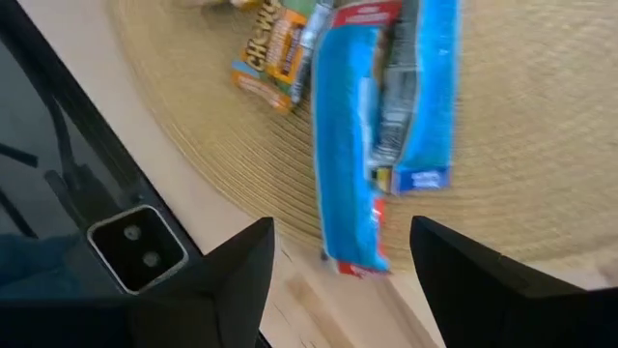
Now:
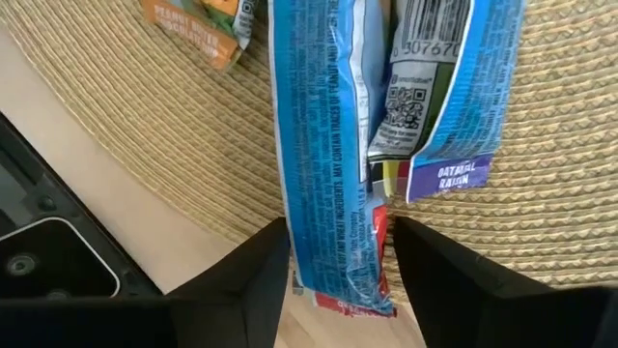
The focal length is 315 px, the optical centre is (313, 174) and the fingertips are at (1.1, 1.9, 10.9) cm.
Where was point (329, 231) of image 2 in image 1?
[346, 214]
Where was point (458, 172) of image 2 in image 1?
[425, 175]
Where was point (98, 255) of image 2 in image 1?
[173, 233]
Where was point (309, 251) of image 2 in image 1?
[333, 230]
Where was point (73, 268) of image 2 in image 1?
[158, 240]
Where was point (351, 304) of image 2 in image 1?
[360, 266]
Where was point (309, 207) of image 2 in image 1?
[334, 197]
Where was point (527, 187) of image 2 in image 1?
[475, 187]
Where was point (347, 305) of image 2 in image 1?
[357, 268]
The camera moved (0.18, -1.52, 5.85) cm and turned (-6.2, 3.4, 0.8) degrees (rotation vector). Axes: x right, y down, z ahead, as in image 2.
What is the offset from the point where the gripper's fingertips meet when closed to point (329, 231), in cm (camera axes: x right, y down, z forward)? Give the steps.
In image 1: (346, 214)
Lens distortion: small
With the camera's turn undone = (346, 214) rotated by (6.2, -3.4, -0.8) degrees = (327, 179)
Shift in y = 179 − 231 = -52 px
Pixels from centre = 179 − 174 = 5 px
Depth = (focal length × move down − pixels from centre × move ahead) ÷ shift = (315 × (-1.52) − 5 × 5.85) ÷ (-52) = (-478.8 − 29.25) ÷ (-52) = -508.05 ÷ (-52) = 9.8 cm
Right of the camera = (x − centre x) × depth ÷ focal length = (329 − 313) × 9.8 ÷ 315 = 0.5 cm
Down from the camera = (y − centre y) × depth ÷ focal length = (231 − 174) × 9.8 ÷ 315 = 1.8 cm
From the fingertips = (right, down, depth) − fingertips = (0.5, 1.8, 9.8) − (1.1, 1.9, 10.9) = (-0.6, -0.1, -1.1) cm
Between the fingers? yes
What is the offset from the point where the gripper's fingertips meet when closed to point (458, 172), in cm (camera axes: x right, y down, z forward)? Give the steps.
In image 1: (425, 175)
Lens distortion: small
With the camera's turn undone = (425, 175) rotated by (6.2, -3.4, -0.8) degrees = (405, 140)
Shift in x = 405 − 458 = -53 px
Pixels from centre = 405 − 313 = 92 px
Depth = (focal length × move right − pixels from centre × move ahead) ÷ shift = (315 × 0.18 − 92 × 5.85) ÷ (-53) = (56.7 − 538.2) ÷ (-53) = -481.5 ÷ (-53) = 9.1 cm
Right of the camera = (x − centre x) × depth ÷ focal length = (458 − 313) × 9.1 ÷ 315 = 4.2 cm
Down from the camera = (y − centre y) × depth ÷ focal length = (172 − 174) × 9.1 ÷ 315 = -0.1 cm
From the fingertips = (right, down, depth) − fingertips = (4.2, -0.1, 9.1) − (1.1, 1.9, 10.9) = (3.1, -2.0, -1.8) cm
Between the fingers? no
